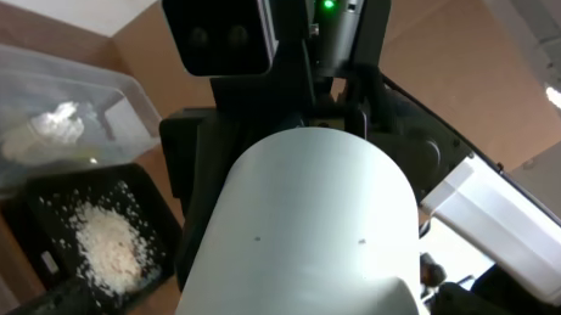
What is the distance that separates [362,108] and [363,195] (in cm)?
8.4

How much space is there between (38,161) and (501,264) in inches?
18.96

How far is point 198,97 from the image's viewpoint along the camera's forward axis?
3.182ft

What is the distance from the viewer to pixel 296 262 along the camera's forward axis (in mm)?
91

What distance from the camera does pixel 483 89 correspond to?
3.006 feet

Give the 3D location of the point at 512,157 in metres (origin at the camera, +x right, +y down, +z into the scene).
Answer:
(0.533, 0.000, 0.927)

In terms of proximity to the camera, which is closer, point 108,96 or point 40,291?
point 40,291

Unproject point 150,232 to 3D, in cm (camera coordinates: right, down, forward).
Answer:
(-21.6, 12.5, 64.5)

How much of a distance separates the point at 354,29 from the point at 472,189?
5.84 inches

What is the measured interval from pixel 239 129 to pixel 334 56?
0.10 metres

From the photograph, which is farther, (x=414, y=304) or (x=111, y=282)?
(x=111, y=282)

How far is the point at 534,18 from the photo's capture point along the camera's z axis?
2.81 m

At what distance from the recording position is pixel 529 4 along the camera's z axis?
9.182ft

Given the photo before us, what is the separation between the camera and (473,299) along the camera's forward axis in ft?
0.27

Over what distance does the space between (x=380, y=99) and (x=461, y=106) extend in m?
0.76

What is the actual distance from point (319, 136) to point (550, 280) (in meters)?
0.32

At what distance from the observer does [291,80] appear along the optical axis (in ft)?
0.61

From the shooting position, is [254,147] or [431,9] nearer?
[254,147]

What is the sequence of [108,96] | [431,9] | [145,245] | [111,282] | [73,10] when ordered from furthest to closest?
[431,9]
[73,10]
[108,96]
[145,245]
[111,282]

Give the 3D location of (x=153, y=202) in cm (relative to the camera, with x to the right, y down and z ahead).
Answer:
(-21.8, 7.7, 67.0)

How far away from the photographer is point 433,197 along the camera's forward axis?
0.29m

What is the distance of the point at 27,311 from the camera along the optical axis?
2.81 inches

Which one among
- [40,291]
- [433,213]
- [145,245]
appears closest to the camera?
[433,213]
